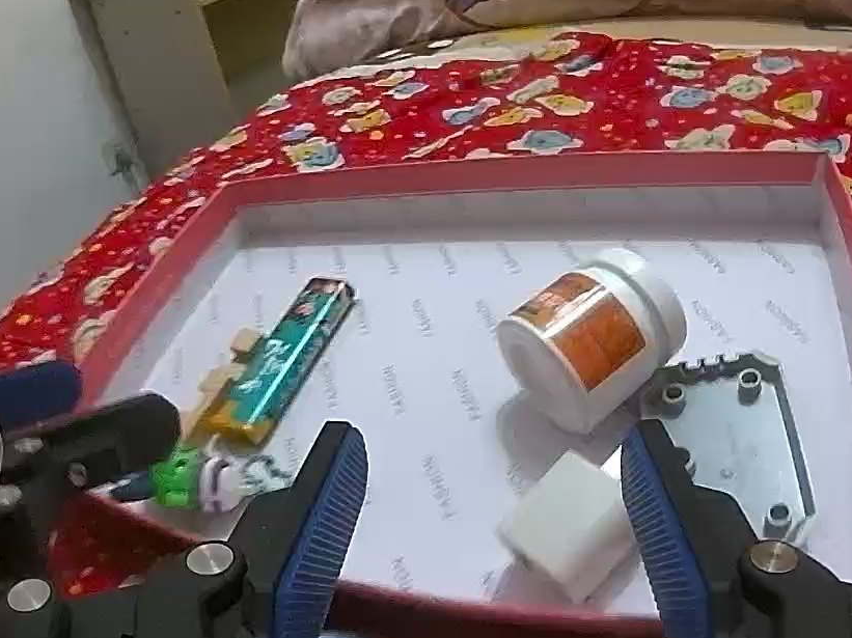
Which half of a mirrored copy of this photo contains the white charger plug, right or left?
left

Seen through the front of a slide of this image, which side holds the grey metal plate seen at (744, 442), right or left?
right

